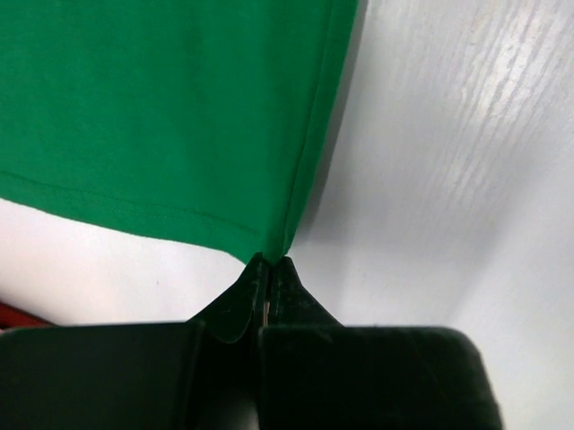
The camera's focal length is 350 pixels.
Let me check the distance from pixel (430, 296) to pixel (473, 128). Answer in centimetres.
Approximately 7.8cm.
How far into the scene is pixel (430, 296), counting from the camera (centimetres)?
Approximately 15.8cm.
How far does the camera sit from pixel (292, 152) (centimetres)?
Approximately 13.5cm.
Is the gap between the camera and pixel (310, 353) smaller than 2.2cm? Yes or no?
No.
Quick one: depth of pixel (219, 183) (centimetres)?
Approximately 15.5cm.
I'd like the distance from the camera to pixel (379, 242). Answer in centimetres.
Approximately 14.9cm.
